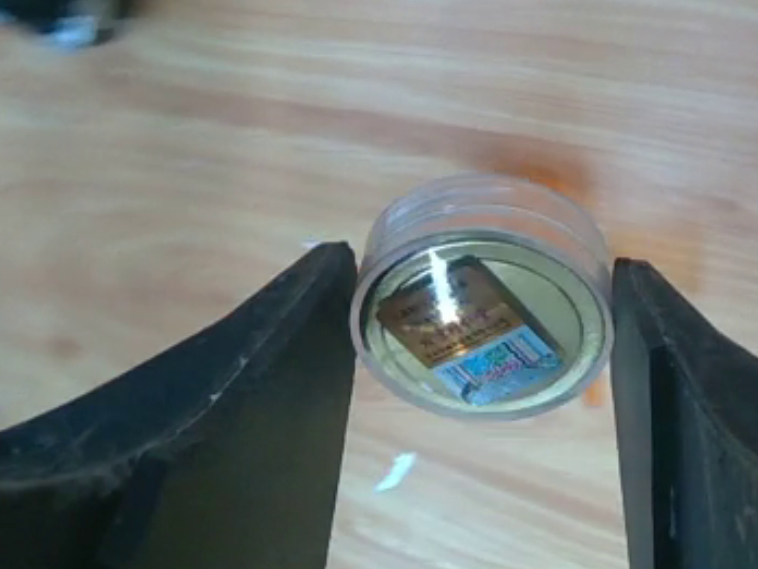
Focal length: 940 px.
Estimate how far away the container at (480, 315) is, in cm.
14.4
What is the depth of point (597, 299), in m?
0.141
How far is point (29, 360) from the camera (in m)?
0.510
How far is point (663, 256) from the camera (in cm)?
31.8
